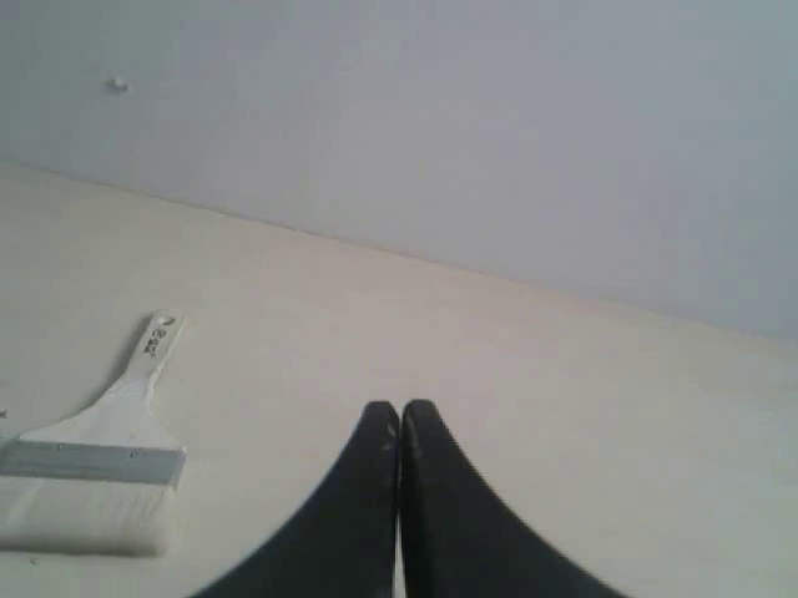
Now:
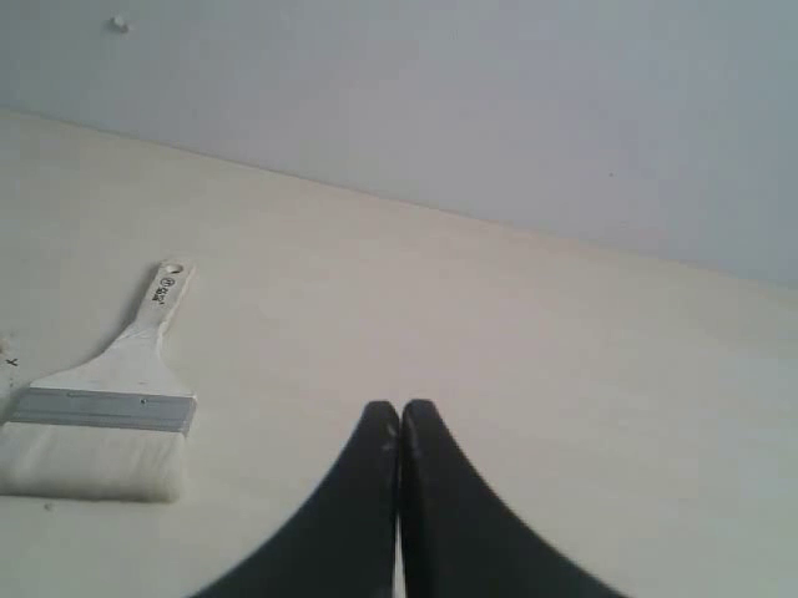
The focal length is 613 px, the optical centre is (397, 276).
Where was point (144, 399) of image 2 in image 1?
[132, 451]
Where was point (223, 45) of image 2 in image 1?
[219, 105]
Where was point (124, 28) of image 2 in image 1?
[123, 88]
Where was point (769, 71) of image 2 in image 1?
[739, 132]
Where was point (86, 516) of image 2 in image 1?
[72, 571]
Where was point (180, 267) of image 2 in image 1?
[172, 318]
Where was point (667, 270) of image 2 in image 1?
[650, 321]
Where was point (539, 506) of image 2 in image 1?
hidden
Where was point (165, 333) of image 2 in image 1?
[155, 385]
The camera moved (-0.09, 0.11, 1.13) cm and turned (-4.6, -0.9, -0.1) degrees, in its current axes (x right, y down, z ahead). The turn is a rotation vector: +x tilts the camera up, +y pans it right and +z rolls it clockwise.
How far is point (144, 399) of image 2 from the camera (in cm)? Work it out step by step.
Match in image 1: (132, 451)
Lens distortion: small
With the camera's turn undone = (132, 451) rotated by (4.6, 0.9, 0.1) degrees = (148, 397)
Parallax in x = 148 - 144 = 4 px, too small to triangulate
Depth by eye ≈ 37.0 cm
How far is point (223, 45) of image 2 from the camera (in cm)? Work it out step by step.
Match in image 1: (219, 105)
Lens distortion: small
With the camera's turn undone = (219, 105) rotated by (4.6, 0.9, 0.1) degrees = (225, 51)
Parallax in y = 51 - 45 = 6 px, too small to triangulate
Depth by eye ≈ 64.7 cm
